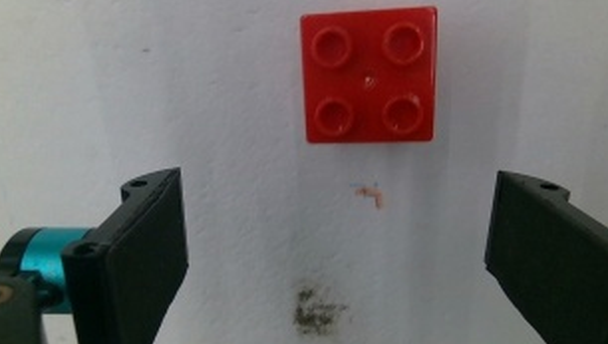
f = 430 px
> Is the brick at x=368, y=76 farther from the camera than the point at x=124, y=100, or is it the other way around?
point at x=124, y=100
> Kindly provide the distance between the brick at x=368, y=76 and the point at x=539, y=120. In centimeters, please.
7.0
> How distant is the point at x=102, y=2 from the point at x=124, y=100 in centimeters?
3.4
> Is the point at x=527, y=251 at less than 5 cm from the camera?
no
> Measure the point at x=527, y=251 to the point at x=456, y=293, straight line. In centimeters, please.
7.5
